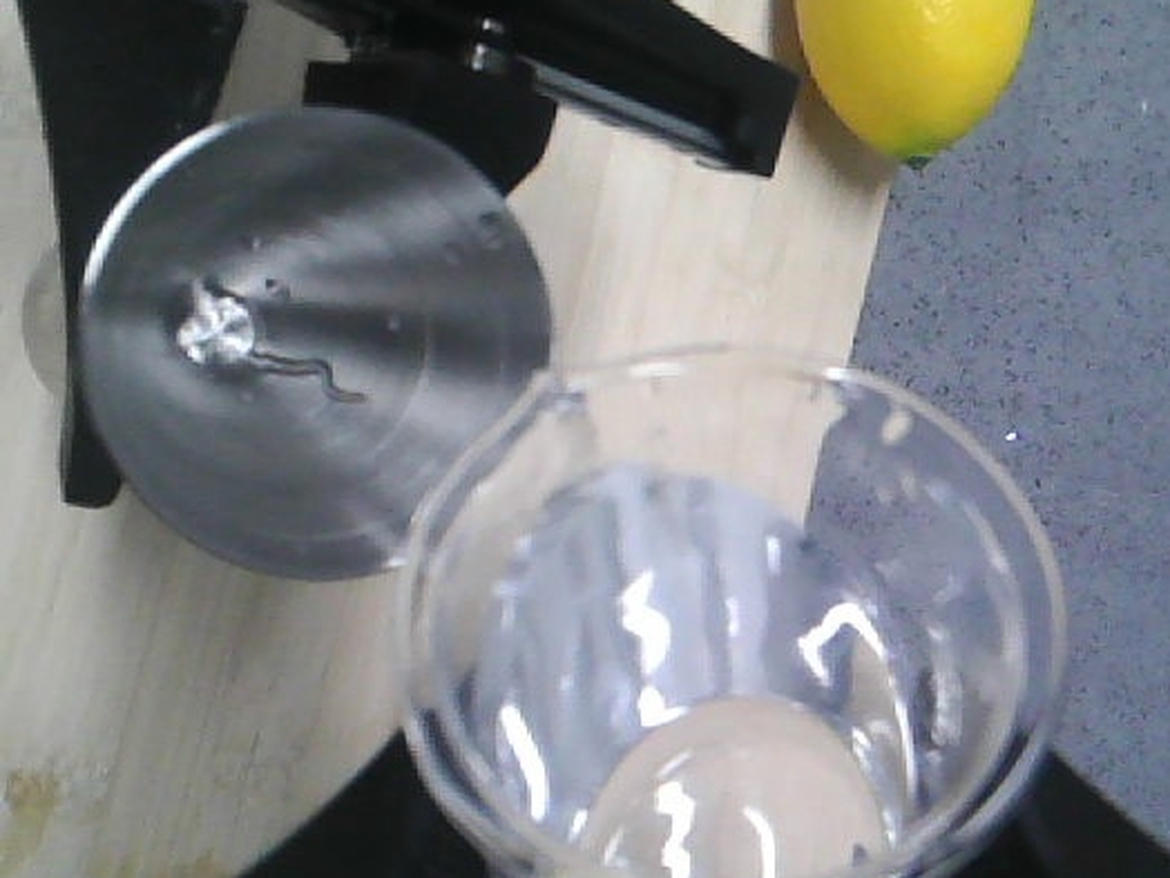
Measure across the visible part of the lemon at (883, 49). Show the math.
True size ~ 5.8 cm
Edge pixels: (804, 49), (1021, 49)
Size in pixels = 1021 - 804 = 217 px
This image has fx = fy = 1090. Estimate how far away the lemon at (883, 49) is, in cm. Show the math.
Distance = focal length * true size / size in pixels = 1090 * 5.8 / 217 = 29.1 cm
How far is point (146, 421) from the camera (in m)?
0.108
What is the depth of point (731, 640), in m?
0.126
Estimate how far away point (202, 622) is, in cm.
25.1
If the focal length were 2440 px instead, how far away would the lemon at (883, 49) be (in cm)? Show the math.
Distance = focal length * true size / size in pixels = 2440 * 5.8 / 217 = 65.2 cm
